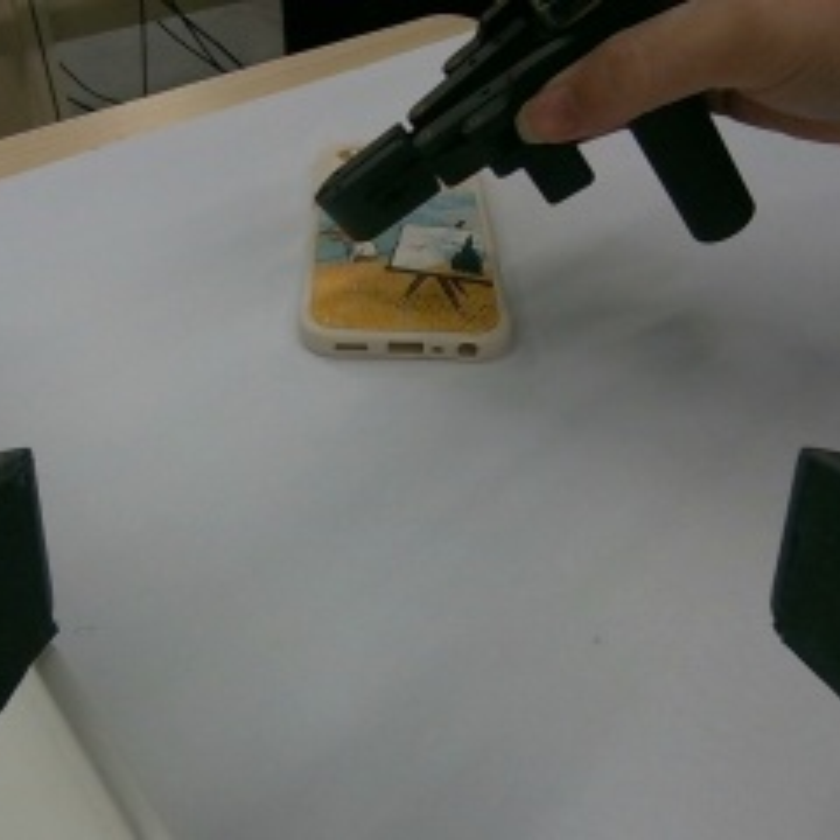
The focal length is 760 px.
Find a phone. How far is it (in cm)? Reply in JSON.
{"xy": [404, 288], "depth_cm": 30.0}
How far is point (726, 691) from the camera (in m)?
0.196
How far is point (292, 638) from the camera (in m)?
0.204
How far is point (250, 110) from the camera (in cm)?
46.3
